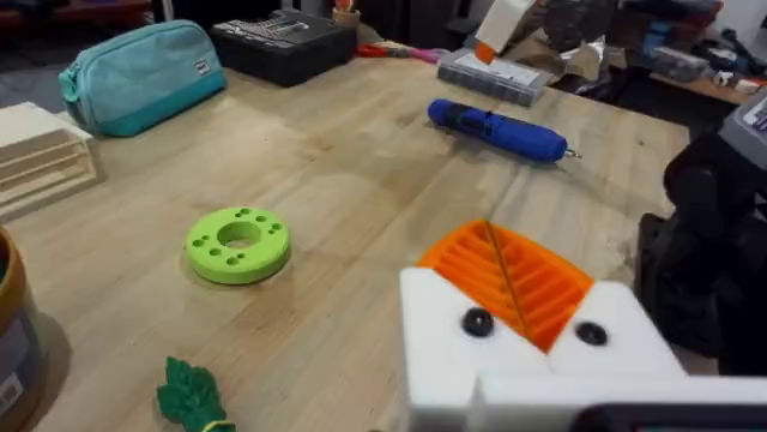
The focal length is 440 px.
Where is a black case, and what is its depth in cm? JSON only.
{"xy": [288, 45], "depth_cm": 69.2}
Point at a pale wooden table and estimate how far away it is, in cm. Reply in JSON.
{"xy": [348, 191], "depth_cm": 50.1}
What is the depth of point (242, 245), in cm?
40.6
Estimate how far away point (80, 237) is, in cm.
39.1
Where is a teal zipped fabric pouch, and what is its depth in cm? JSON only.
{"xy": [142, 73], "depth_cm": 53.7}
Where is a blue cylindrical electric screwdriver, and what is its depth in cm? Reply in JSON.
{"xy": [497, 130], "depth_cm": 61.4}
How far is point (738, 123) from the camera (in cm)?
32.5
